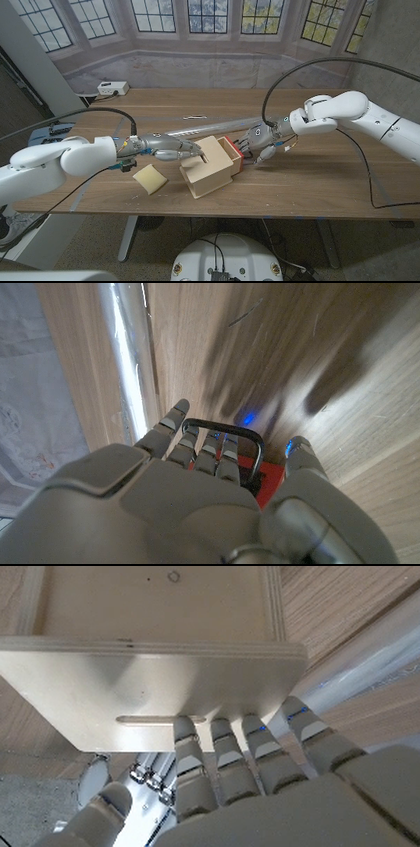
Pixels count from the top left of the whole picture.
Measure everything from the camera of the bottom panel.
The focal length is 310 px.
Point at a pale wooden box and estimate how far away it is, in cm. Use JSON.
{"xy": [154, 601], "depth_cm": 15.6}
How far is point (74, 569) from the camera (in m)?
0.160
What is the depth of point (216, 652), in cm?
11.5
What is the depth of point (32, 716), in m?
0.483
